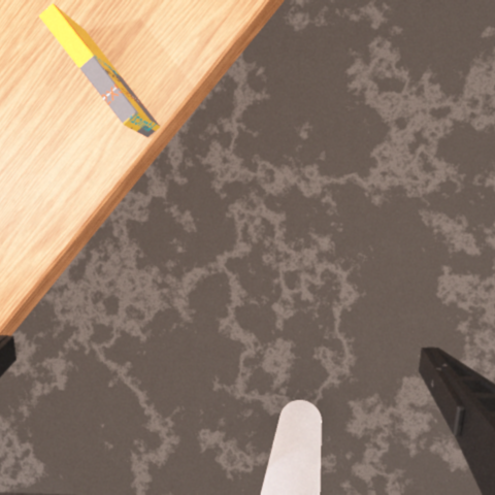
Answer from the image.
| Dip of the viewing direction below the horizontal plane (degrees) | 81 |
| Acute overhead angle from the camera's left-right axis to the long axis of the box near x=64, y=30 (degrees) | 52 |
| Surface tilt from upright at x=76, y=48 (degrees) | 90 |
